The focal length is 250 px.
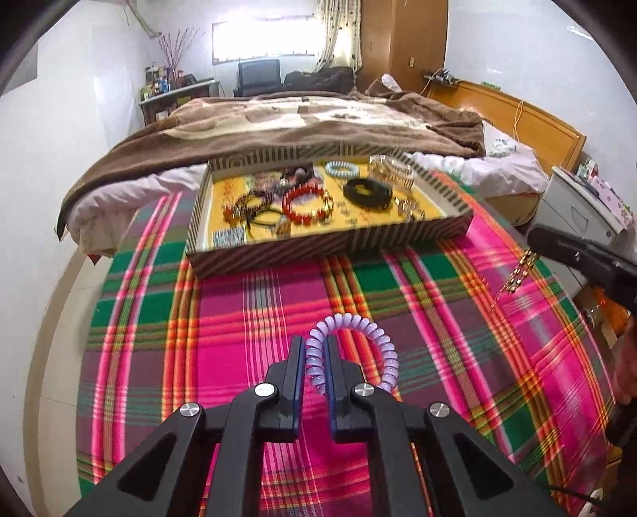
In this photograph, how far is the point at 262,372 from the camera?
16.2 cm

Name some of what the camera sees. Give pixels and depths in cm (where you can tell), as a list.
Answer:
- striped tray (331, 245): 22.6 cm
- lilac spiral hair tie (370, 332)
- white cabinet (581, 211)

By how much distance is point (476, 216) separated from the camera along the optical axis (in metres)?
0.311

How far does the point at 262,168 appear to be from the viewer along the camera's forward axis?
36.7cm

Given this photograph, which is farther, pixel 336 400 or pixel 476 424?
pixel 476 424

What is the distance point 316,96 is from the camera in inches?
57.94

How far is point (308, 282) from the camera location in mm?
218

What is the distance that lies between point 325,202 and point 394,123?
3.026ft

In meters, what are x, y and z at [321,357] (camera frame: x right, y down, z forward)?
(0.003, 0.039, 0.117)

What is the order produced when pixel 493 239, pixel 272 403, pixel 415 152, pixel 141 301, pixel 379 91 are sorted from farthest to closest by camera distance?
pixel 379 91 → pixel 415 152 → pixel 493 239 → pixel 141 301 → pixel 272 403

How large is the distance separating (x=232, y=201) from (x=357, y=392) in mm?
297

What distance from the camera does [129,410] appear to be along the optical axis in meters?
0.127

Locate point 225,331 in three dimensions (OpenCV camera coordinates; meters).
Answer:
(-0.072, 0.042, 0.183)

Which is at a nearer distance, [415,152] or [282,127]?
[415,152]

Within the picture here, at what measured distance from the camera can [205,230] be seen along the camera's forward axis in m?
0.266

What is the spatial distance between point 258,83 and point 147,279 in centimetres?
256.1

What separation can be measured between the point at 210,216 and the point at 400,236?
22.8 centimetres

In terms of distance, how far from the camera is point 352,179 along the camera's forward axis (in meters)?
0.318
